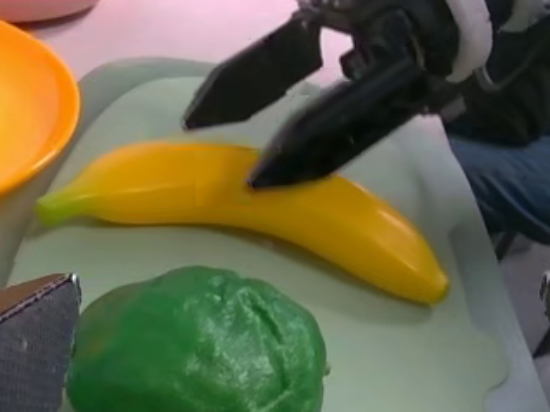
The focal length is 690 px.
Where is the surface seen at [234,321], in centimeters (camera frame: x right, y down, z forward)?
(-1.0, 2.9, 16.9)

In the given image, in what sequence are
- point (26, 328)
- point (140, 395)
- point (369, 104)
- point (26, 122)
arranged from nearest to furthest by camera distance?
point (26, 328) < point (140, 395) < point (369, 104) < point (26, 122)

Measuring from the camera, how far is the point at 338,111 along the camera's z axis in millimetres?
258

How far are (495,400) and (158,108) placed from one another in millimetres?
216

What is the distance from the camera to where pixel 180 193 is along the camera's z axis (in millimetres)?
268

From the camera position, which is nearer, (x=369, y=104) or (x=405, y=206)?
(x=369, y=104)

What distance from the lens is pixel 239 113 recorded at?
0.329 meters

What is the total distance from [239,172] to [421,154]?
0.462 feet

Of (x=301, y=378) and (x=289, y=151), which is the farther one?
(x=289, y=151)

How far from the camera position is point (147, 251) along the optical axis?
262mm

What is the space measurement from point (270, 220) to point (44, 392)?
0.190 m

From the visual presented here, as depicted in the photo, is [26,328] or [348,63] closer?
[26,328]

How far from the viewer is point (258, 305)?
17.4 cm

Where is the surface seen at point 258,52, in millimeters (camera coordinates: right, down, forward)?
(-8, -70, 318)

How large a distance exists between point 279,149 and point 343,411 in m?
0.101

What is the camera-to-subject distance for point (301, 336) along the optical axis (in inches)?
6.88

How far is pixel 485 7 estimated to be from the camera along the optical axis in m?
0.257

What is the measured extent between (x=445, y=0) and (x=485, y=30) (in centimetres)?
1.9

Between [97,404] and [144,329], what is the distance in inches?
0.81

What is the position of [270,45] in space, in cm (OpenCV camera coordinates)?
(-0.2, -7.3, 31.7)

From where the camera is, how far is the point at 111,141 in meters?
0.320

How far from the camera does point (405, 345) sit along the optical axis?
25.3 cm

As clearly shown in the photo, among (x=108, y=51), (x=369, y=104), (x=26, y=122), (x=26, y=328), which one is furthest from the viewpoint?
(x=108, y=51)
